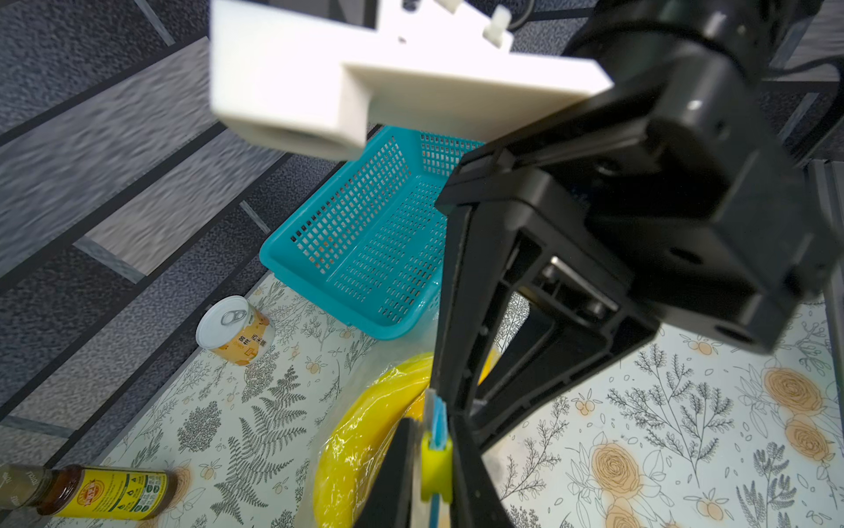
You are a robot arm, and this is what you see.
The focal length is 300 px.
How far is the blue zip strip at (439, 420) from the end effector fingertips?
About 0.6 inches.
